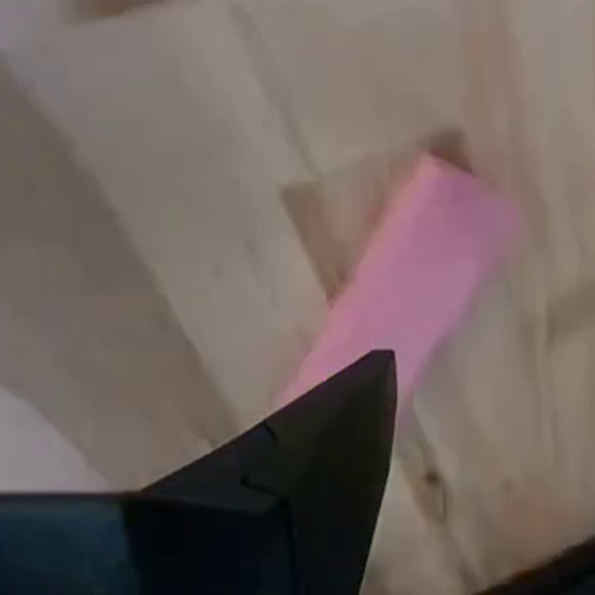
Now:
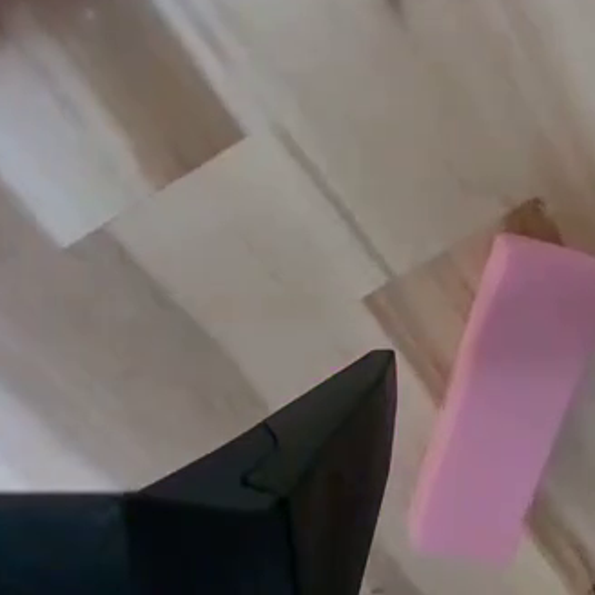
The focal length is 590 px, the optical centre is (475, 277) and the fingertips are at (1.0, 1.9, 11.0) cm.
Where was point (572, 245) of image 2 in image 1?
[481, 177]
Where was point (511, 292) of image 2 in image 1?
[428, 212]
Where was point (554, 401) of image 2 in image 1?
[441, 314]
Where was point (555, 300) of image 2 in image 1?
[466, 223]
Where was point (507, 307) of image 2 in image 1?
[421, 225]
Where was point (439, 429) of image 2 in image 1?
[331, 326]
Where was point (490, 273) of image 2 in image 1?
[412, 190]
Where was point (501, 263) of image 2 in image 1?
[425, 185]
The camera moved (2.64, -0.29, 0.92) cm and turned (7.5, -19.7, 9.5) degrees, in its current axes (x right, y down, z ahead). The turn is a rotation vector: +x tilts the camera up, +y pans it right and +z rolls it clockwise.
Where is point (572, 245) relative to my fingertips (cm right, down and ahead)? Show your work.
Match in image 1: (481, 177)
Lens distortion: small
Corrected for the turn = (481, 177) rotated by (-7.5, 19.7, -9.5) degrees = (679, 235)
Shift in x = 679 − 572 = 107 px
Pixels from centre = 679 − 475 = 204 px
Depth = (focal length × move right − pixels from centre × move ahead) / shift = (590 × 2.64 − 204 × 0.92) / 107 = (1557.6 − 187.68) / 107 = 1369.92 / 107 = 12.8 cm
Right of the camera = (x − centre x) × depth / focal length = (572 − 475) × 12.8 / 590 = 2.1 cm
Down from the camera = (y − centre y) × depth / focal length = (245 − 277) × 12.8 / 590 = -0.7 cm
Offset = (right, down, depth) − fingertips = (2.1, -0.7, 12.8) − (1.0, 1.9, 11.0) = (1.1, -2.6, 1.8) cm
Would the fingertips close on that exact spot? no
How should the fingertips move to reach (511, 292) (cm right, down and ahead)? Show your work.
Match in image 1: (428, 212)
Lens distortion: small
Corrected for the turn = (428, 212) rotated by (-7.5, 19.7, -9.5) degrees = (630, 281)
Shift in x = 630 − 511 = 119 px
Pixels from centre = 630 − 475 = 155 px
Depth = (focal length × move right − pixels from centre × move ahead) / shift = (590 × 2.64 − 155 × 0.92) / 119 = (1557.6 − 142.6) / 119 = 1415 / 119 = 11.9 cm
Right of the camera = (x − centre x) × depth / focal length = (511 − 475) × 11.9 / 590 = 0.7 cm
Down from the camera = (y − centre y) × depth / focal length = (292 − 277) × 11.9 / 590 = 0.3 cm
Offset = (right, down, depth) − fingertips = (0.7, 0.3, 11.9) − (1.0, 1.9, 11.0) = (-0.3, -1.6, 0.9) cm
Would the fingertips close on that exact spot? maybe
